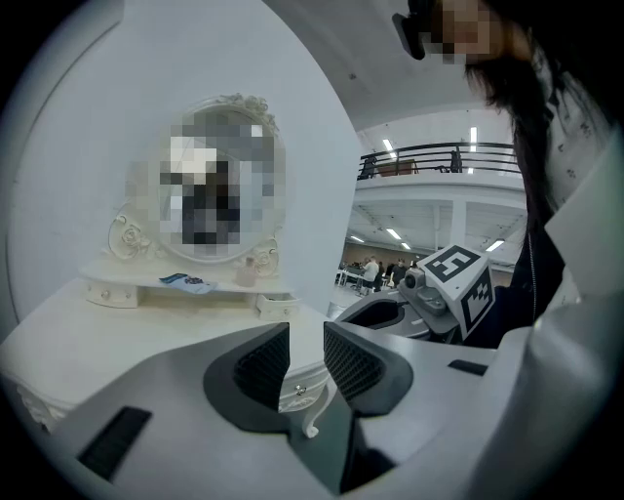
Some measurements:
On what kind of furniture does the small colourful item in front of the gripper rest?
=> A cream-white dressing table
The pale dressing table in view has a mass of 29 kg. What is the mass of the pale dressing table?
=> 29 kg
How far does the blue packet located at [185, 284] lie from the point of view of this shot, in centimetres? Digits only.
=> 34
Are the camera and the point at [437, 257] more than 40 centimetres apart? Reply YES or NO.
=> NO
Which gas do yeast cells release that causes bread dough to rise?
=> Yeast cells release carbon dioxide, which causes the dough to rise.
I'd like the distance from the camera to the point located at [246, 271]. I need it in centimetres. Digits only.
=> 51
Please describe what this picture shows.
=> A fisheye view shows a gripper with dark ridged pads in front of an ornate pale vanity with a pixelated oval mirror, while a person stands at the right and a large hall with other people lies behind.
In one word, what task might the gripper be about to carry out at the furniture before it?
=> Tidying
